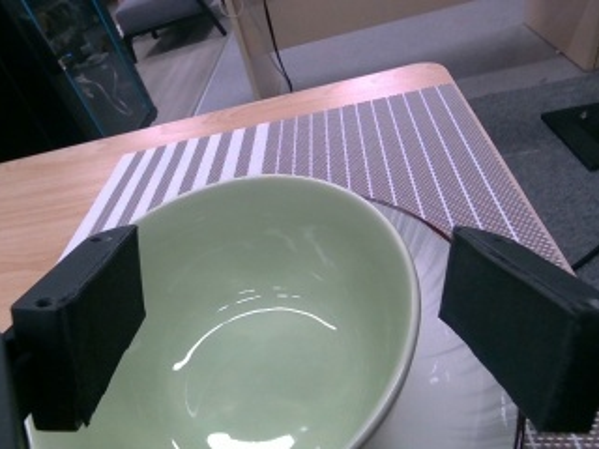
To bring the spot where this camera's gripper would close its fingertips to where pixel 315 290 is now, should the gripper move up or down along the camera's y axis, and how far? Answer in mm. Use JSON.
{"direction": "down", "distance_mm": 19}

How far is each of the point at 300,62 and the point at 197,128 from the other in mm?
1970

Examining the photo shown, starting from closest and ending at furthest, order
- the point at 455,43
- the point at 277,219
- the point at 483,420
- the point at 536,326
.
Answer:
the point at 536,326
the point at 483,420
the point at 277,219
the point at 455,43

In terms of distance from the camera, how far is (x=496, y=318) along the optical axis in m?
0.08

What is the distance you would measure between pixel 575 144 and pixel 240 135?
1192 millimetres

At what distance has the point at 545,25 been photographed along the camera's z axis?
1.73m

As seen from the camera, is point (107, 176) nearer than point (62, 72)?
Yes

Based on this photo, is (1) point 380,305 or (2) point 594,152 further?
(2) point 594,152

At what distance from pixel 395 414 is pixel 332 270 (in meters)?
0.06

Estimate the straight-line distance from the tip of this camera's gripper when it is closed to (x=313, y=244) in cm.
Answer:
4.9

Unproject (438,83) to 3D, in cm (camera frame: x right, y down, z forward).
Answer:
(11.2, -11.4, 34.1)

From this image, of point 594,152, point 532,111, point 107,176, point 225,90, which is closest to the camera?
point 107,176

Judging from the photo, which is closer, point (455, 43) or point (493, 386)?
point (493, 386)

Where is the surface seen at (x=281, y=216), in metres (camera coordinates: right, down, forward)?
(-0.007, -0.003, 0.161)

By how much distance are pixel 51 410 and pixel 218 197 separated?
106mm

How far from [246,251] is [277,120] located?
21.5cm

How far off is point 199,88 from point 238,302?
7.512 ft

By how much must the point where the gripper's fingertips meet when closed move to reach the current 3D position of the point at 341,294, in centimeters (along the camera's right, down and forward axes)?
(1.9, 1.9, 4.8)

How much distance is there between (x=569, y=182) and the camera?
3.724 ft

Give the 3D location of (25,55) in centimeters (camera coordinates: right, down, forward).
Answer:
(-84.5, -52.4, 116.6)

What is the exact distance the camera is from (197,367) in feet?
0.55

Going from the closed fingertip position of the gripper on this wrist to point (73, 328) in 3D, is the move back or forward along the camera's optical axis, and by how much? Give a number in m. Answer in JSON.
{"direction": "back", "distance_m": 0.051}

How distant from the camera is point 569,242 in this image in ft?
3.28

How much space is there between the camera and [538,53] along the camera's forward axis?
5.491 ft

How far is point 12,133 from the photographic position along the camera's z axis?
1240 millimetres

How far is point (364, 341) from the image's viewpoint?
153 millimetres

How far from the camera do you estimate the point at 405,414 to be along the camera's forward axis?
15.3cm
